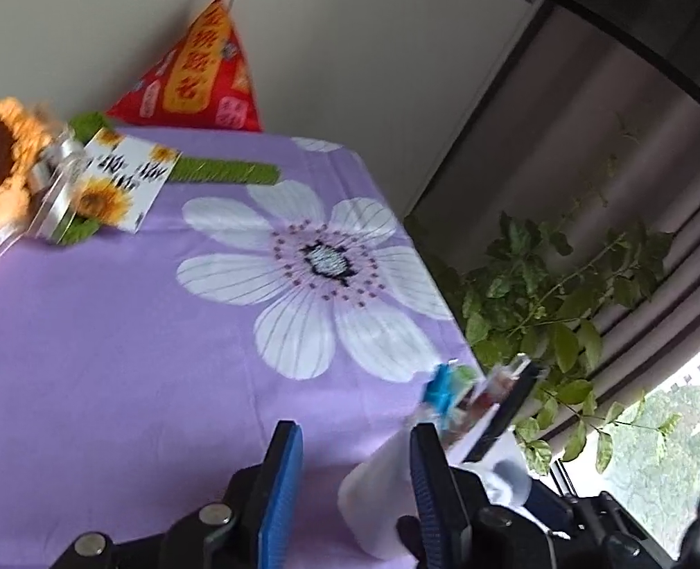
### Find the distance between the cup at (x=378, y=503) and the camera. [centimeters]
About 20.0 cm

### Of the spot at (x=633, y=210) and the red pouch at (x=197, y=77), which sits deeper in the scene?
The spot at (x=633, y=210)

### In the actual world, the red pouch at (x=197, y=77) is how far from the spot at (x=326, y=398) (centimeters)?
About 41.1 cm

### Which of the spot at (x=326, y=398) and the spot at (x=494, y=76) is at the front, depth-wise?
The spot at (x=326, y=398)

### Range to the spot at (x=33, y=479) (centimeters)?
About 17.0 cm

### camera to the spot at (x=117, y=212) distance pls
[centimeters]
About 29.2 cm

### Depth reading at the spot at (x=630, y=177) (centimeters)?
About 59.1 cm

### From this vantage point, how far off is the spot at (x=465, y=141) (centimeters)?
About 92.2 cm

